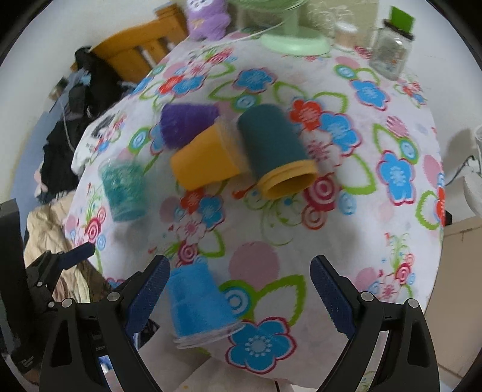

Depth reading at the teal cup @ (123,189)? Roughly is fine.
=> 21 cm.
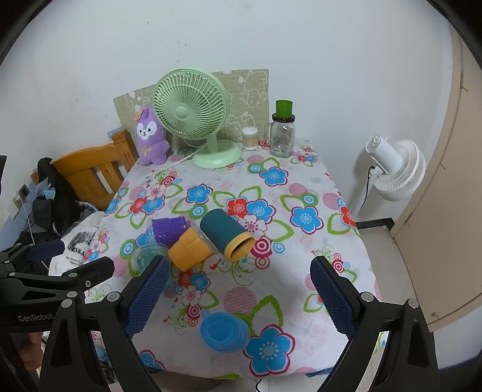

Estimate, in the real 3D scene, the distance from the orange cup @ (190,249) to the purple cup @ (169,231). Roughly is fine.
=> 7 cm.
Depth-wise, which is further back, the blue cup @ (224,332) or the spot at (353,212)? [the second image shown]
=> The spot at (353,212).
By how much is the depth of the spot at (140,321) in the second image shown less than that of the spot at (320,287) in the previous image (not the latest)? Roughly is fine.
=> 3 cm.
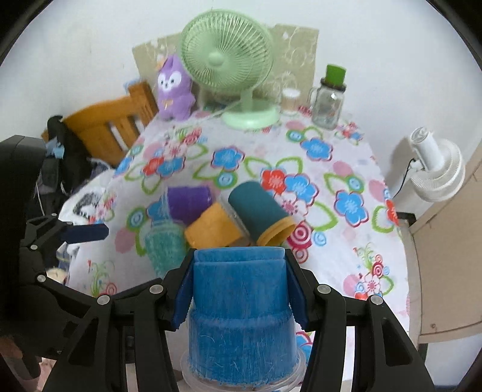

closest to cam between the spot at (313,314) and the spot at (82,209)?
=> The spot at (313,314).
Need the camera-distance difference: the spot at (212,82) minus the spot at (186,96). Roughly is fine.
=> -14 cm.
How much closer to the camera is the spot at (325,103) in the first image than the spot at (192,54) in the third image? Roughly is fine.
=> 5 cm.
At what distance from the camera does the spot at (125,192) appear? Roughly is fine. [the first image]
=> 21 cm.
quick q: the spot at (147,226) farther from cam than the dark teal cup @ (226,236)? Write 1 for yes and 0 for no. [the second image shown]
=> 1
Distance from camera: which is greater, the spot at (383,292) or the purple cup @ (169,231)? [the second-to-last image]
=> The spot at (383,292).
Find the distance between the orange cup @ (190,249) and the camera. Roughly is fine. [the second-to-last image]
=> 32 cm.
